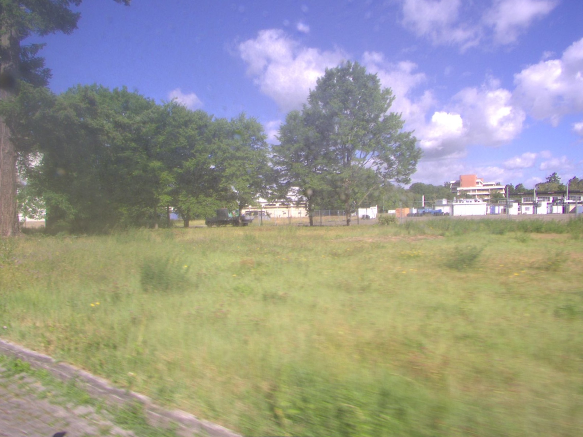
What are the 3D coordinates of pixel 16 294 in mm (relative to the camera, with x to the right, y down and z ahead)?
(-4215, 1128, 5323)

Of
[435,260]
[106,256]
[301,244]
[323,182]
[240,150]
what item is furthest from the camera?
[240,150]

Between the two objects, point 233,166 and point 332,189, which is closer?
point 332,189

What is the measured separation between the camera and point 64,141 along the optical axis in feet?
61.8

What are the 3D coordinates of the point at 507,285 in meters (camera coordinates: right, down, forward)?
(4.16, 1.25, 7.06)

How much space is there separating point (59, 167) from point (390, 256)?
18.6 m

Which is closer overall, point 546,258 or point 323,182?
point 546,258

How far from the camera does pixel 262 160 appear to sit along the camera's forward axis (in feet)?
107

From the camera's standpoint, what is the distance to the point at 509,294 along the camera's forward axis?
21.0 feet

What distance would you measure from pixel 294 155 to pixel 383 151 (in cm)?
670

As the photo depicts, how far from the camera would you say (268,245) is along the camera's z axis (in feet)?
44.1

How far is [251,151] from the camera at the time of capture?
30.4m

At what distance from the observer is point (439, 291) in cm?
663

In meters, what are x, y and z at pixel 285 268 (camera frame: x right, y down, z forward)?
(-0.15, 1.12, 8.27)

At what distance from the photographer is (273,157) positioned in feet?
89.3

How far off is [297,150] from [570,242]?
57.1 ft

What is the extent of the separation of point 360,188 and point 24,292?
20.1 meters

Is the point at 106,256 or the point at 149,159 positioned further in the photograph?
the point at 149,159

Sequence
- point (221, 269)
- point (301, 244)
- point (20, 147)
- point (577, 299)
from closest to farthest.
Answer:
point (577, 299)
point (221, 269)
point (301, 244)
point (20, 147)

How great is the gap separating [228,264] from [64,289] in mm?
3688

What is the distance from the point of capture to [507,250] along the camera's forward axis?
469 inches

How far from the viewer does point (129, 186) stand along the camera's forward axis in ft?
109

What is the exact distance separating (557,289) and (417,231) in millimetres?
13365
